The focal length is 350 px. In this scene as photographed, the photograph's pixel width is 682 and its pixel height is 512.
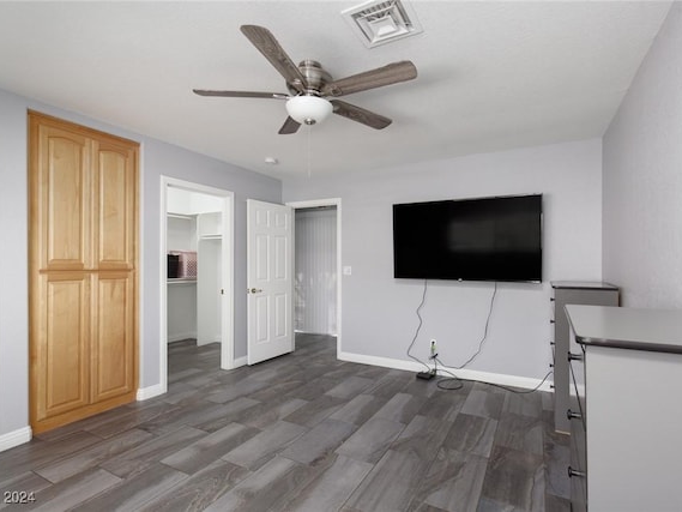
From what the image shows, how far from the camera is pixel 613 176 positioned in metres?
2.73

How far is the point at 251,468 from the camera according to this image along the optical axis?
2.19m

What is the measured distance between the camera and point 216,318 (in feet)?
18.1

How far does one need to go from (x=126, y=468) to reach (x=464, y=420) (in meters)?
2.38

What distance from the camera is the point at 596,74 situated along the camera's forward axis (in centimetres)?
211

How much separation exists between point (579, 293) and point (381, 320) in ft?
7.50

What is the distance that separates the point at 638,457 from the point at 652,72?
195 cm

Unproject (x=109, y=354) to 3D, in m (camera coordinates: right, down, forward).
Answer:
(-1.99, 0.85, 3.11)

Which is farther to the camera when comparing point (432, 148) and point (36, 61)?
point (432, 148)

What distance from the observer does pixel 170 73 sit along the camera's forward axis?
2208 mm

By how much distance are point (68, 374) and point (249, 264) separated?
198 centimetres

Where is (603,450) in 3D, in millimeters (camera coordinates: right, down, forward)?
(650, 480, 857)

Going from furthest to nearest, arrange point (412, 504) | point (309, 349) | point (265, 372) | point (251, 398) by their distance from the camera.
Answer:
point (309, 349) → point (265, 372) → point (251, 398) → point (412, 504)

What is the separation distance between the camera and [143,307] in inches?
131

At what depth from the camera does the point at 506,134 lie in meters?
3.14

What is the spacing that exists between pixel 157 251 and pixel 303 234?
3.17 metres

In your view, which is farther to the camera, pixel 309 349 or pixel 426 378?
pixel 309 349

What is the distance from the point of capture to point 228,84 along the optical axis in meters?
2.32

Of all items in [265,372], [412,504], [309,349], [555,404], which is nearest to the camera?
[412,504]

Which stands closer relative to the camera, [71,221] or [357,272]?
[71,221]

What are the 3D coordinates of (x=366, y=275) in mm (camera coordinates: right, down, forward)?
(320, 241, 4438)

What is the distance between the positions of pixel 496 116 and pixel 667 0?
1275mm

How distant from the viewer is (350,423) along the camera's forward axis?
2778 millimetres
